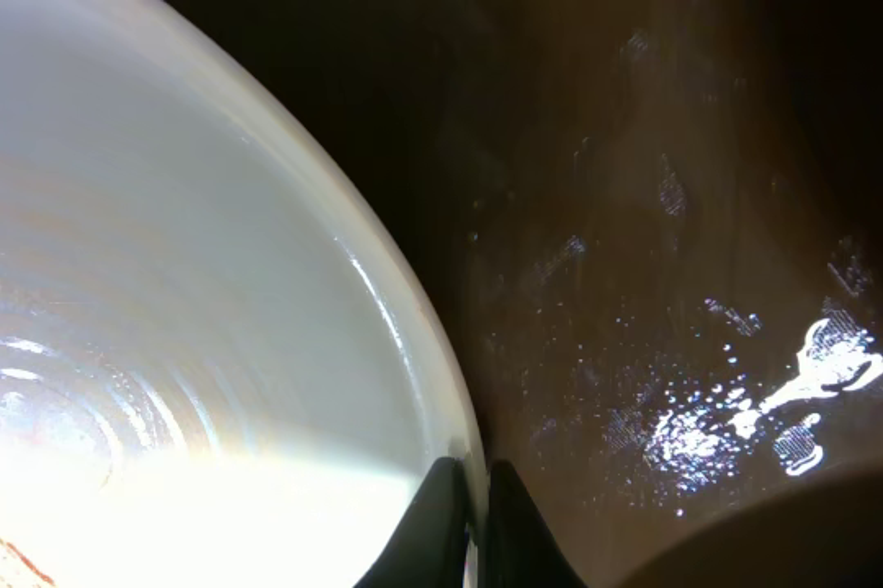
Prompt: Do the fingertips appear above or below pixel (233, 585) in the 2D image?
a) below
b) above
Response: b

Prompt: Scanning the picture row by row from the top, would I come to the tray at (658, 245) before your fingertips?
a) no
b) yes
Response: b

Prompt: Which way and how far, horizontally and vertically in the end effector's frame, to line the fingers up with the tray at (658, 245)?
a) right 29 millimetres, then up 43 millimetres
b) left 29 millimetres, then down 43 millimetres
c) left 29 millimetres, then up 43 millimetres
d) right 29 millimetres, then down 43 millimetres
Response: a

